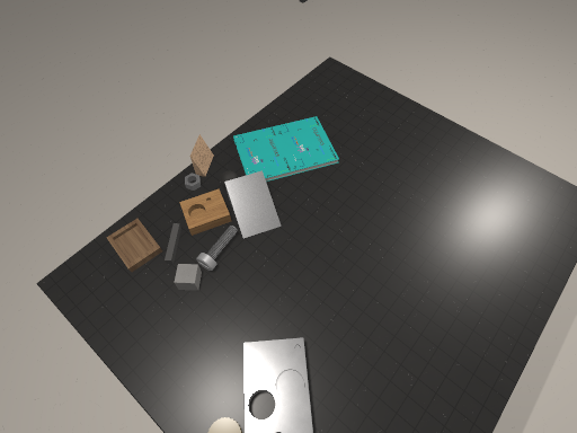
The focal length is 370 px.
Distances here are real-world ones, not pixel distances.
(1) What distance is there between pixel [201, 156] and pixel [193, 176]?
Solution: Roughly 1.9 inches.
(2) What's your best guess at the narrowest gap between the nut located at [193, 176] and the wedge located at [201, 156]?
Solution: Roughly 0.3 inches.
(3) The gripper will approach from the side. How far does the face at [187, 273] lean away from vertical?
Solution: Roughly 90 deg.
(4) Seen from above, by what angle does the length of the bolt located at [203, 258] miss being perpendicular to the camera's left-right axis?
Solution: Roughly 31 deg.
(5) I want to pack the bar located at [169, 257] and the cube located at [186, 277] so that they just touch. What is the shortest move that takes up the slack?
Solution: Roughly 1.0 inches.
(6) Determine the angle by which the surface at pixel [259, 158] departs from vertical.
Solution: Roughly 90 deg.
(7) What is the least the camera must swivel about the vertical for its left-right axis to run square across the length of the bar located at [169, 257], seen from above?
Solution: Roughly 2 deg.
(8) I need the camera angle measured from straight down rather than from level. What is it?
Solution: Roughly 32 deg.
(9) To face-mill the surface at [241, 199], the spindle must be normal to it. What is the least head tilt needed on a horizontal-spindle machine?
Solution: Roughly 66 deg.
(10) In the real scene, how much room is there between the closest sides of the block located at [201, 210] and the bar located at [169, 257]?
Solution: Roughly 0.6 inches.
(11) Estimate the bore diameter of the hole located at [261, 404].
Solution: Roughly 1.7 inches.
